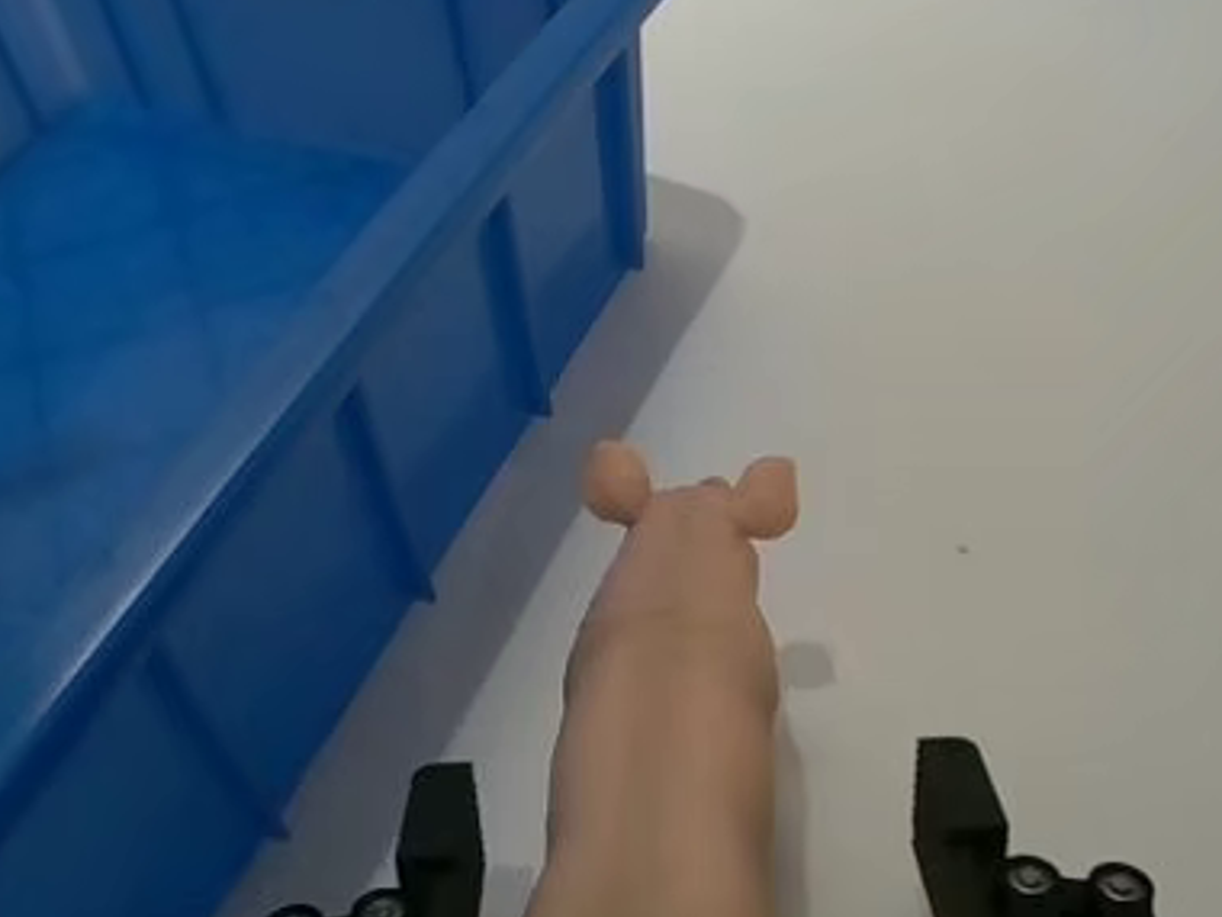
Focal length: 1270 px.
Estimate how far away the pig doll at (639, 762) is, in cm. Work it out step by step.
Real span ≈ 2.8 cm
Opposite edges: (552, 759), (777, 768)
Span in pixels = √((777 - 552)² + (768 - 759)²) = 225 px
Depth = focal length · real span / span in pixels = 1270 · 2.8 / 225 = 15.8 cm
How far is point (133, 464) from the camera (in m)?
0.242
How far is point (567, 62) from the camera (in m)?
0.207
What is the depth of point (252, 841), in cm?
19.0
